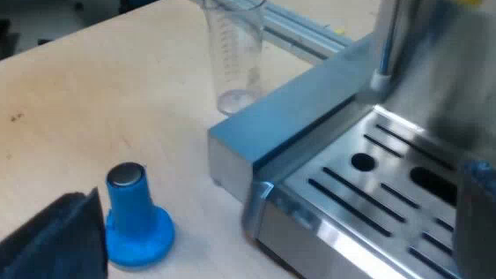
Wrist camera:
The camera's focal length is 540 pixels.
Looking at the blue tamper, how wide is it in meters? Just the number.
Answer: 0.042
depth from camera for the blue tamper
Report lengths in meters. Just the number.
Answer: 0.363
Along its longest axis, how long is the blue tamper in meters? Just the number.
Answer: 0.071
